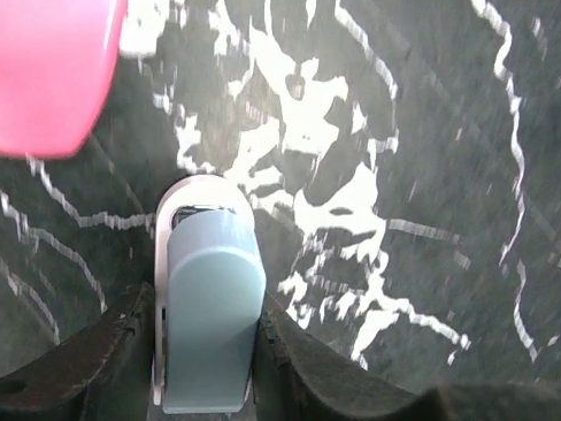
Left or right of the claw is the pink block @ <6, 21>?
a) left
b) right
a
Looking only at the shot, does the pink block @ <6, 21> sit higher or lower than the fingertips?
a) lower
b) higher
b
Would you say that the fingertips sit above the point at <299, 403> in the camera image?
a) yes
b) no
a
